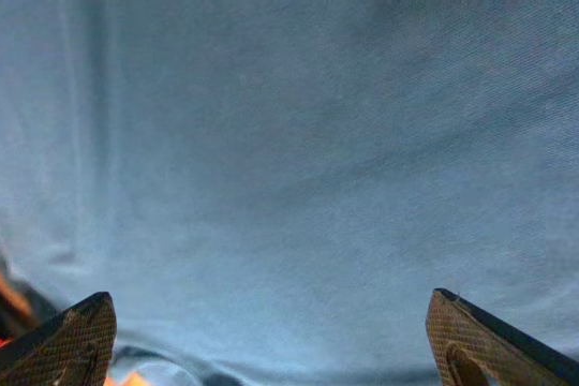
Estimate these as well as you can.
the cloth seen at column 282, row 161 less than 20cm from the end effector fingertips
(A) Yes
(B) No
(A) Yes
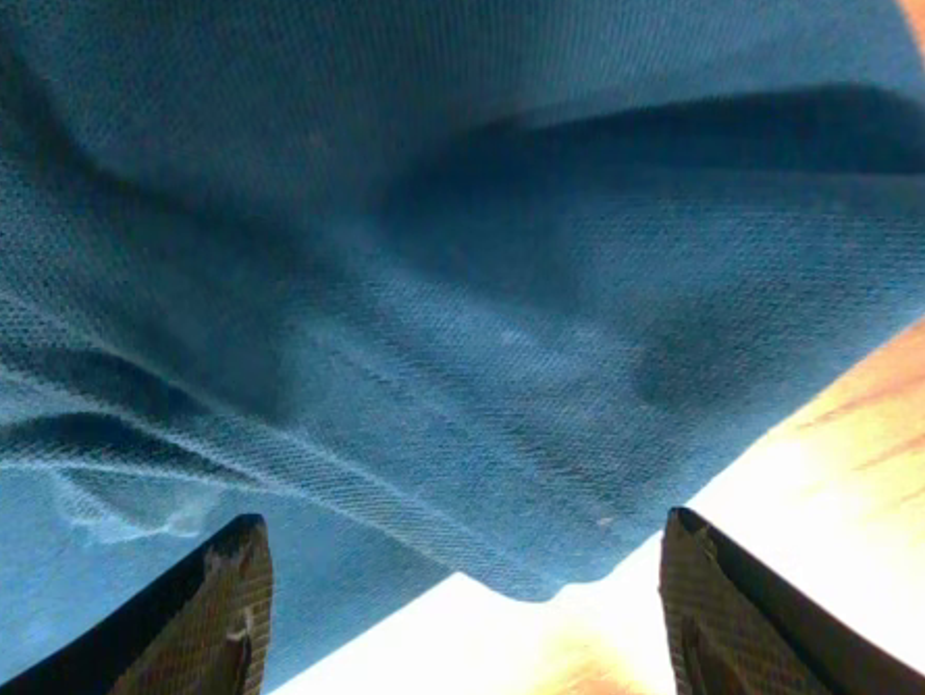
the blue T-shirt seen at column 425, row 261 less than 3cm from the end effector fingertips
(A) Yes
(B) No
(B) No
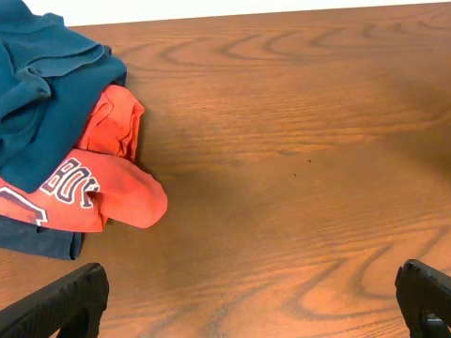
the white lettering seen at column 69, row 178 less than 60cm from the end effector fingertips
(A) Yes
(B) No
(A) Yes
